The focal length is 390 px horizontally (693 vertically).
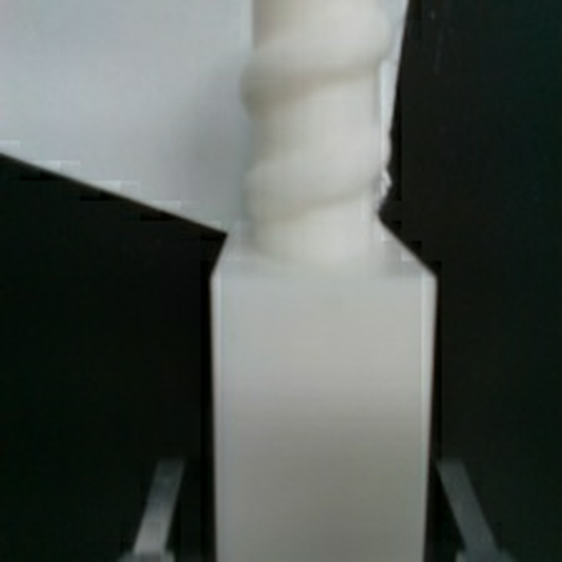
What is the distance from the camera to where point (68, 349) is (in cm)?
9.4

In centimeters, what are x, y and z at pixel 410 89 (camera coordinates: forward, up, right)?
(8.1, 2.2, 2.6)

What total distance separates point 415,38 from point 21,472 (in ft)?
0.358

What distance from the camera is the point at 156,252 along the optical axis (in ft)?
0.293

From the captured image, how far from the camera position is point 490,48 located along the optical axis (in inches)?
3.12

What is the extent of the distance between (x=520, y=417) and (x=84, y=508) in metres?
0.105

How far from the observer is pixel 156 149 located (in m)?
0.086

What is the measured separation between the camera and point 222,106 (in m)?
0.084

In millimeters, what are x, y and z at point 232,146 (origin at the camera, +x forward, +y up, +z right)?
(85, 16, -11)

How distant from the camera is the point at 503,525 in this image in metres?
0.093

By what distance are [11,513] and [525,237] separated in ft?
0.421

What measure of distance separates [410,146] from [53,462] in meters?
0.094

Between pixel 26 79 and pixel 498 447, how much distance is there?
11.4cm

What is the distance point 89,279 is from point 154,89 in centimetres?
3.0

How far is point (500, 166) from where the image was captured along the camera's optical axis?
0.270ft

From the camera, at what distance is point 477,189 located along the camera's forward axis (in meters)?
0.083

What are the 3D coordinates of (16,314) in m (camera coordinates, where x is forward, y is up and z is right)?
(0.094, -0.005, -0.063)

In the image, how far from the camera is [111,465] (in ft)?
0.321
